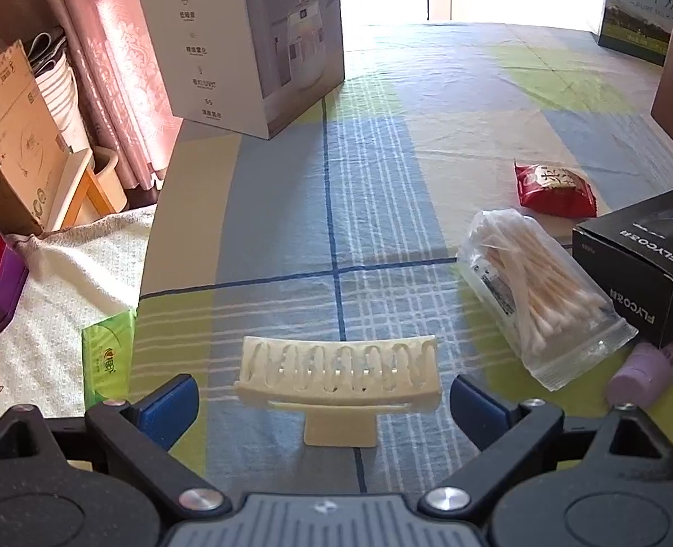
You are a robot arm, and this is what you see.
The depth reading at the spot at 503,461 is 0.071 meters.
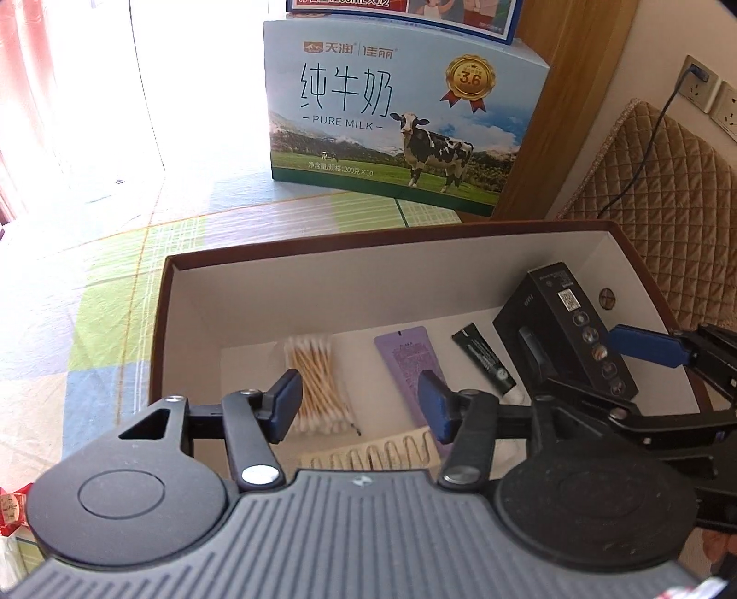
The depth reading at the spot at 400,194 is 0.394 meters.
